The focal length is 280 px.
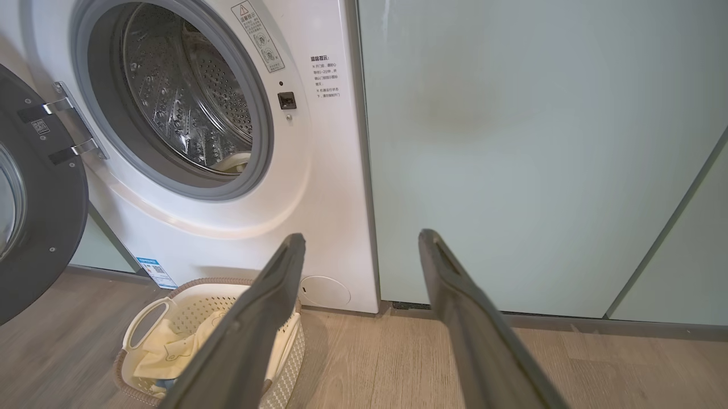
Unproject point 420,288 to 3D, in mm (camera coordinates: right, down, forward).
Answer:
(109, 162, 540)

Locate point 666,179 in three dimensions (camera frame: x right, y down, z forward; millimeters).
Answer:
(388, -34, 336)

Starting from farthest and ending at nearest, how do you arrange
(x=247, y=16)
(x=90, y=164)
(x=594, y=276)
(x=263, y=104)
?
1. (x=90, y=164)
2. (x=594, y=276)
3. (x=263, y=104)
4. (x=247, y=16)

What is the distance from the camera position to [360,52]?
1.051 feet

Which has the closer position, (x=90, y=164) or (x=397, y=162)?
(x=397, y=162)

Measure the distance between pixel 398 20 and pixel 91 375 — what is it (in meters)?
0.921

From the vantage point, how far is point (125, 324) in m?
0.693

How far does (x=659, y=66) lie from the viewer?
26.9 cm

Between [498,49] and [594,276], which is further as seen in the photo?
[594,276]

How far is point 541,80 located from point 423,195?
198 millimetres

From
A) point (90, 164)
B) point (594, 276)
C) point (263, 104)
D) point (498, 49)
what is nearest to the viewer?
point (498, 49)

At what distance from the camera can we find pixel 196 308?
0.592 m

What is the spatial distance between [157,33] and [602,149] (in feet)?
2.333

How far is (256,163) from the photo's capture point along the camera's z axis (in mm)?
449

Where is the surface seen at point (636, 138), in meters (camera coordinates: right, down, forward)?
(0.323, -0.080, 0.315)

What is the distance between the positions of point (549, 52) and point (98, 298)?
116.9cm

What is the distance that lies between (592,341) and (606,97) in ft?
1.737

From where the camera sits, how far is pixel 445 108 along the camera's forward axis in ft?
1.087

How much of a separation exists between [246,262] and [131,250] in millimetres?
322

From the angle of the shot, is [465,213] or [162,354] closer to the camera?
[465,213]

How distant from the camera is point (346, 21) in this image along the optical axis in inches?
11.59

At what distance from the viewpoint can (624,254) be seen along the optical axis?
414 millimetres

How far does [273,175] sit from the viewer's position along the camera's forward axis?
1.511 ft
